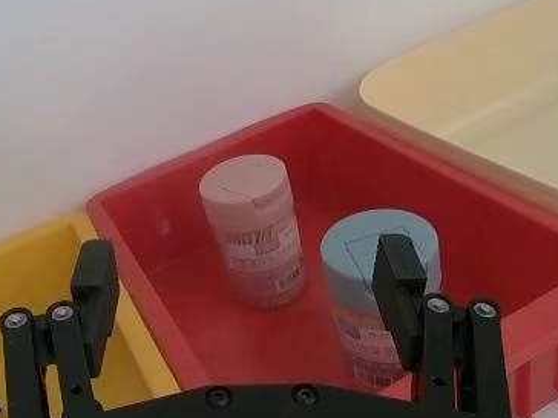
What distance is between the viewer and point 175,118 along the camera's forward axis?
40.2 centimetres

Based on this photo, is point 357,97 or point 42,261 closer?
point 42,261

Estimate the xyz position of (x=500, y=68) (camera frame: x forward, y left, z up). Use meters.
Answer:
(0.529, -0.188, 0.120)

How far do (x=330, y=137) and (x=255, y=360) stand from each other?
0.561 ft

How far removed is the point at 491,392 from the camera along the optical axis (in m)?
0.137

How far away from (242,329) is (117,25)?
20.0 centimetres

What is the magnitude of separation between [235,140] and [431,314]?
28.9 cm

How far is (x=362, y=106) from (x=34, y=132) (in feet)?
0.721

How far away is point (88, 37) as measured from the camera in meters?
0.352

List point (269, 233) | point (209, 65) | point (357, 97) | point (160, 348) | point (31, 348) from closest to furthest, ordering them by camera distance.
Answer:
point (31, 348), point (160, 348), point (269, 233), point (209, 65), point (357, 97)

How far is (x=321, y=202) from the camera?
457 millimetres

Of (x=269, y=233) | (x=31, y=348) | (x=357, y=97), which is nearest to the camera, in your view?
(x=31, y=348)

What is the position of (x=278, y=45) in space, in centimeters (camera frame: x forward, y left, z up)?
(42.5, 0.1, 11.5)

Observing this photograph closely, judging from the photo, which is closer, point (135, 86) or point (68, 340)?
point (68, 340)

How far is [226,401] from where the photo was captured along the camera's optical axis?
0.116 meters

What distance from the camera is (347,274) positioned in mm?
259

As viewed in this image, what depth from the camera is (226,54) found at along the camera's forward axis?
1.332ft

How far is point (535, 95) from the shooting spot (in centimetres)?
55.3

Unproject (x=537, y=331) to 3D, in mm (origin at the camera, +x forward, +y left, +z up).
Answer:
(237, -98, -47)

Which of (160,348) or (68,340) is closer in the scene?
(68,340)

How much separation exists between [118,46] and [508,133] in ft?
1.083

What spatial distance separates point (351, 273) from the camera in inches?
10.16

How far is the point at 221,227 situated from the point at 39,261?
121mm
